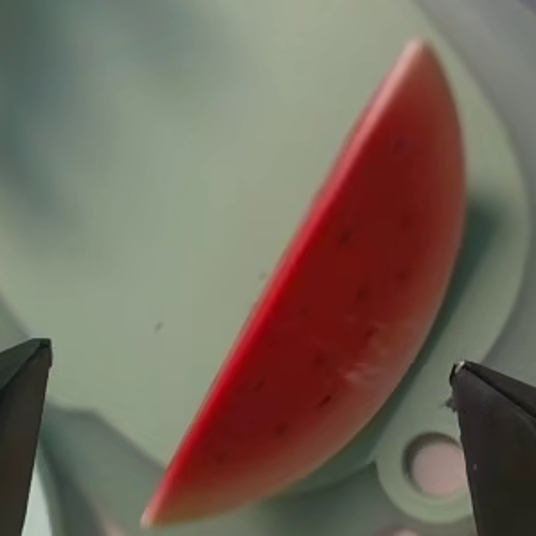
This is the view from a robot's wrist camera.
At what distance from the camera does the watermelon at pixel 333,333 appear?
18.3 centimetres.

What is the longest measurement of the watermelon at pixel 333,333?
11.8 centimetres.

